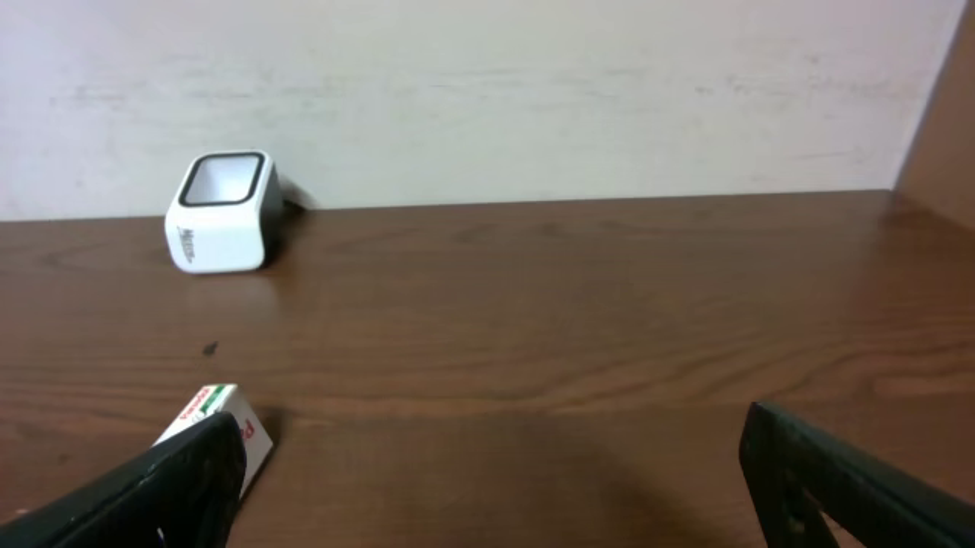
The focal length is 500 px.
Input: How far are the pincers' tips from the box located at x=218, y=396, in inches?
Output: 8.9 in away.
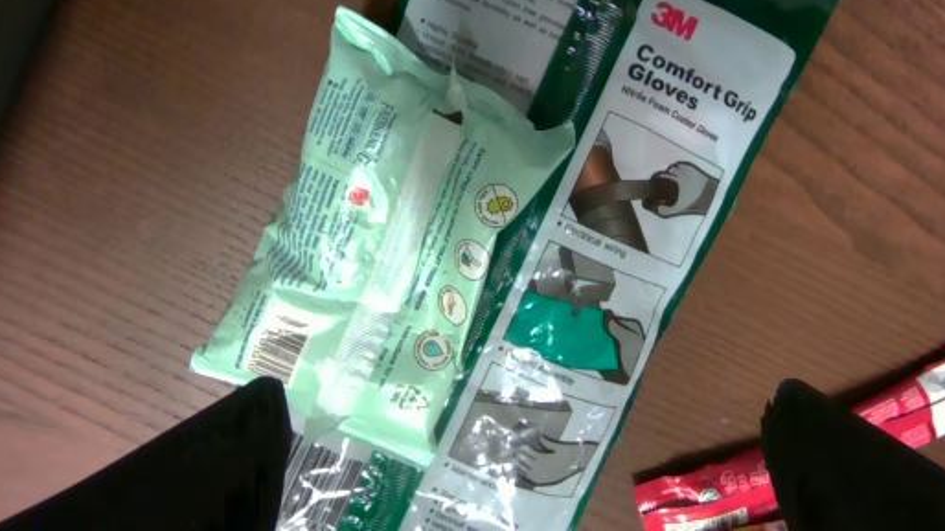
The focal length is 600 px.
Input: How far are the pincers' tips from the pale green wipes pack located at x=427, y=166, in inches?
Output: 3.7 in away.
